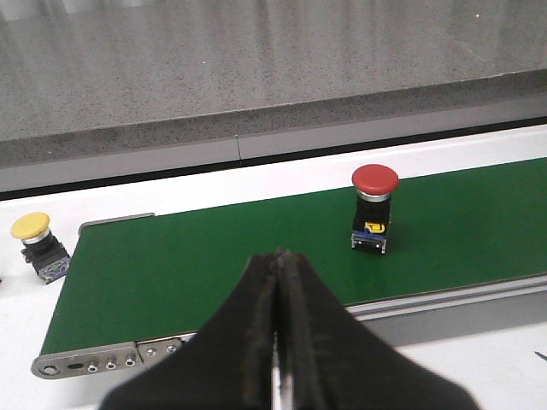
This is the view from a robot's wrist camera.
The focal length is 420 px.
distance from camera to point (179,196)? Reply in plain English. The z-distance from the camera to point (179,196) is 0.582 m.
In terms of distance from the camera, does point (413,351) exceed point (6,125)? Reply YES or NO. NO
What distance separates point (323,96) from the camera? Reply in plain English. The camera is separated from point (323,96) by 0.577 m.
